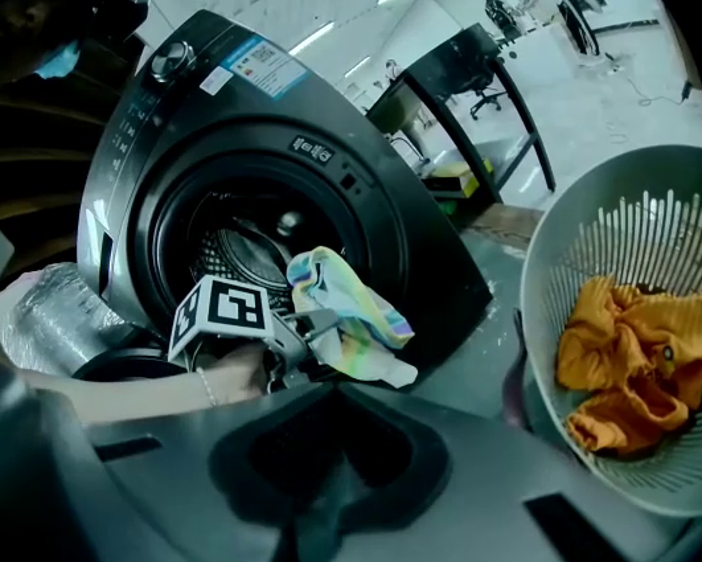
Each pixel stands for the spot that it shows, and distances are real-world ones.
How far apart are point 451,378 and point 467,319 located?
15.3cm

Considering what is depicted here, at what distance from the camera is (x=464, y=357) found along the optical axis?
0.443 metres

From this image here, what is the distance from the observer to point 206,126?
182 millimetres

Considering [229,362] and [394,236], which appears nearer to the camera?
[229,362]

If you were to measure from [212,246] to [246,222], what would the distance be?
151 millimetres

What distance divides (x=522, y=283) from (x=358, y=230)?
22.4 cm

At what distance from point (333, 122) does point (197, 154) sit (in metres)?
0.191

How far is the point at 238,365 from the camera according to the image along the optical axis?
151mm

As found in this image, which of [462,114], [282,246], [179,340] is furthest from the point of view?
[462,114]

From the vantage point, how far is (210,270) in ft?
1.880

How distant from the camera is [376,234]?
1.008ft

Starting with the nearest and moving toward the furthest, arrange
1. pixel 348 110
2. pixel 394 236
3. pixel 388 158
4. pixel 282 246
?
pixel 348 110
pixel 388 158
pixel 394 236
pixel 282 246

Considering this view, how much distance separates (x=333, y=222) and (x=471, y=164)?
0.629 m

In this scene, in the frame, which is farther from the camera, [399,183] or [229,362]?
[399,183]

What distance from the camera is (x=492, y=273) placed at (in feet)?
1.686

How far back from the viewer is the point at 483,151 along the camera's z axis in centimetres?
78.0

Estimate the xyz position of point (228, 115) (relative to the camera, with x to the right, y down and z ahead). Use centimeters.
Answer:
(-15.2, -21.1, 18.3)

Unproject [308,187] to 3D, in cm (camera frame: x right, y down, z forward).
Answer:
(-5.8, -13.2, 26.0)

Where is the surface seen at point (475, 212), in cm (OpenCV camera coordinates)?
(49.3, -27.2, 70.0)

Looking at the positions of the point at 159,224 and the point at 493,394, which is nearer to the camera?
the point at 159,224

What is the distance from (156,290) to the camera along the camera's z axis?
0.270 meters

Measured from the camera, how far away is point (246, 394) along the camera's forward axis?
14.4 cm

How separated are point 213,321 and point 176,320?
2.75 inches
